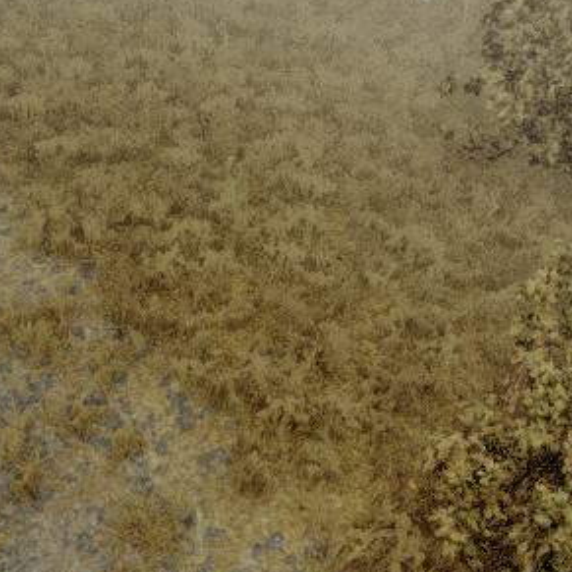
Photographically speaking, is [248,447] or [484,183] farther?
[484,183]

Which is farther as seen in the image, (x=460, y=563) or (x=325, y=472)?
(x=325, y=472)

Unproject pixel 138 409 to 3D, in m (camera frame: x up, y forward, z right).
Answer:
(-1.25, 6.70, -1.49)

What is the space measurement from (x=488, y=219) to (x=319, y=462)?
4711 millimetres

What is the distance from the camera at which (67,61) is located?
11160 millimetres

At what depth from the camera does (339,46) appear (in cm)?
1250

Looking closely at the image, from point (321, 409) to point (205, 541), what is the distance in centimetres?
168

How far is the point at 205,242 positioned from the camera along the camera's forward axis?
8107mm

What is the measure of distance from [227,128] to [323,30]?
3780 millimetres

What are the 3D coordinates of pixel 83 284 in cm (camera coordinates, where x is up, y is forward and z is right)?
(5, 782, -243)

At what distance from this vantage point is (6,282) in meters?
7.72

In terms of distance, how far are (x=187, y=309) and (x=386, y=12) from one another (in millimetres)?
9296

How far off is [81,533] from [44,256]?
3585 mm

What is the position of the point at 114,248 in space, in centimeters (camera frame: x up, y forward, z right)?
(52, 840, -221)

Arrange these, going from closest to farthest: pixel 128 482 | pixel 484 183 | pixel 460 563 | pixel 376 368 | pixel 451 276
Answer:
pixel 460 563, pixel 128 482, pixel 376 368, pixel 451 276, pixel 484 183

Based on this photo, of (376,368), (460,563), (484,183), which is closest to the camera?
(460,563)

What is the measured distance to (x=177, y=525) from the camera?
5936 mm

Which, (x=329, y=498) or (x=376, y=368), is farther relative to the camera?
(x=376, y=368)

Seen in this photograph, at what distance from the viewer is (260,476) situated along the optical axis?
6.14 m

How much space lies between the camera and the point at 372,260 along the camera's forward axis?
7.98 m

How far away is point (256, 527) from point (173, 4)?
10361 millimetres

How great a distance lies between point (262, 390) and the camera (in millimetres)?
6846

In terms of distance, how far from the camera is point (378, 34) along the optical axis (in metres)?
12.2
